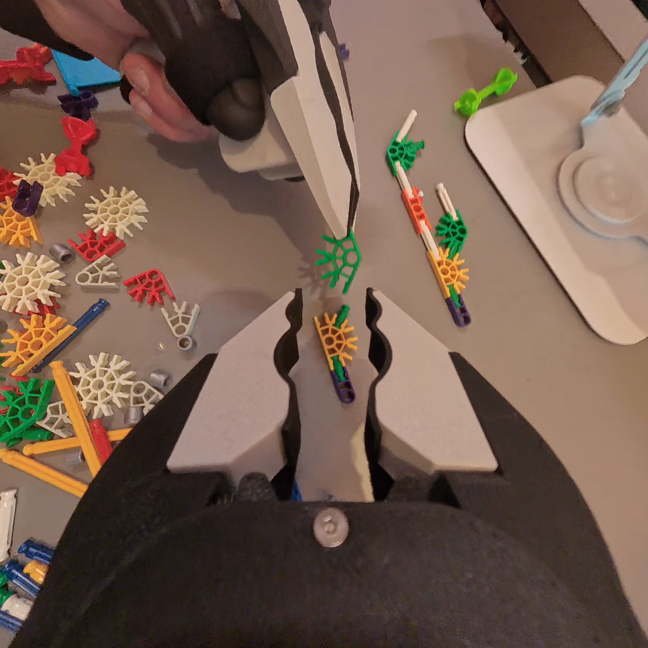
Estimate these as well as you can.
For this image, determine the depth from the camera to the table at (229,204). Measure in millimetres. The table at (229,204) lies at roughly 221 millimetres from the camera.
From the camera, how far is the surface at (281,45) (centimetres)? The surface at (281,45) is at a depth of 10.8 centimetres.
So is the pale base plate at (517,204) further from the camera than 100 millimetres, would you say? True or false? true
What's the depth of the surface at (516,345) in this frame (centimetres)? The distance from the camera to the surface at (516,345) is 21.2 centimetres.
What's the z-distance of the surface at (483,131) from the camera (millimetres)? The surface at (483,131) lies at roughly 249 millimetres from the camera.
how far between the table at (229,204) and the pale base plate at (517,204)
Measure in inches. The actual distance between the table at (229,204) and the pale base plate at (517,204) is close to 9.0 inches.
